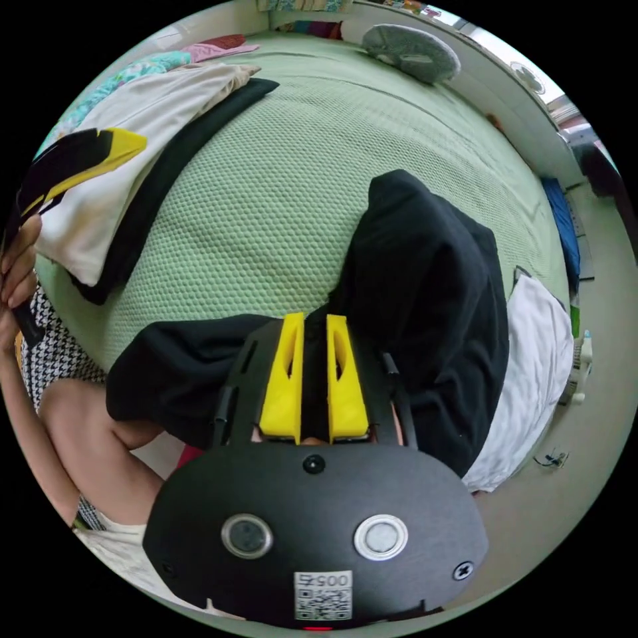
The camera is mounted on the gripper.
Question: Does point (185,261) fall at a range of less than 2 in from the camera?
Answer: No.

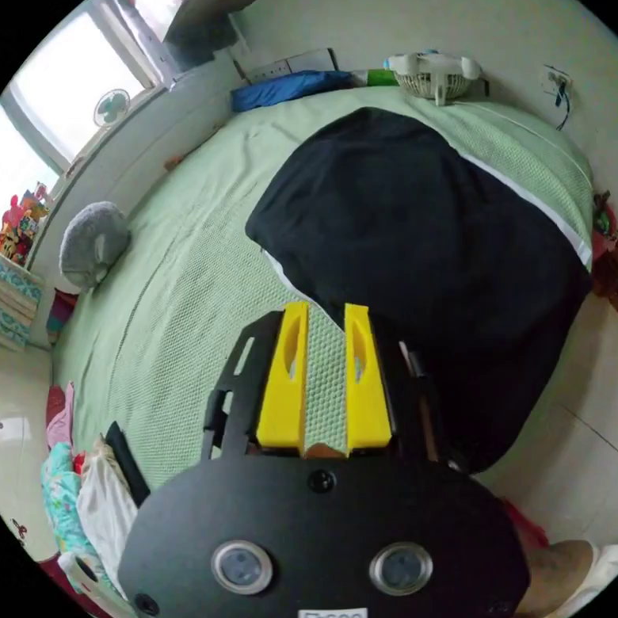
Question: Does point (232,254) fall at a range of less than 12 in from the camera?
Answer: No.

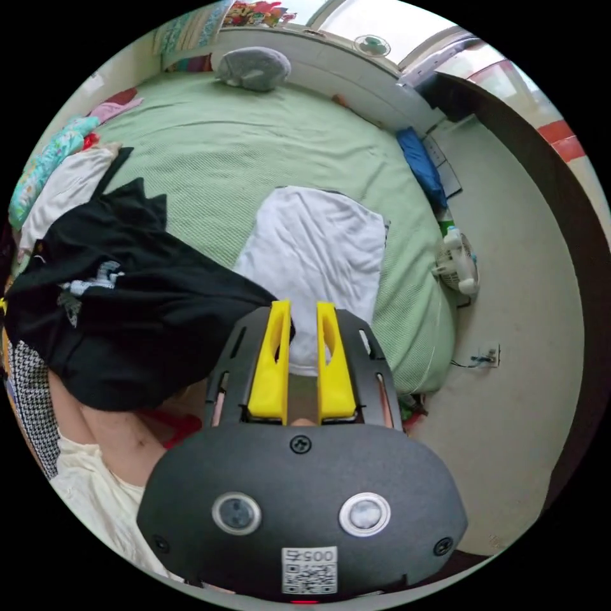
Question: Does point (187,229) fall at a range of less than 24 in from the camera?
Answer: Yes.

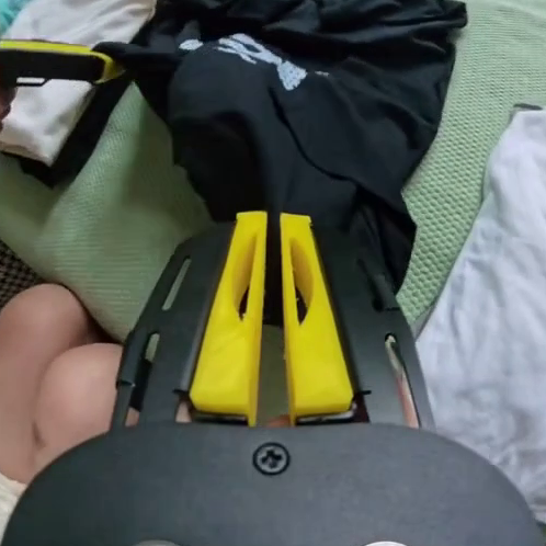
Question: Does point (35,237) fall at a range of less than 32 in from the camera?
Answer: Yes.

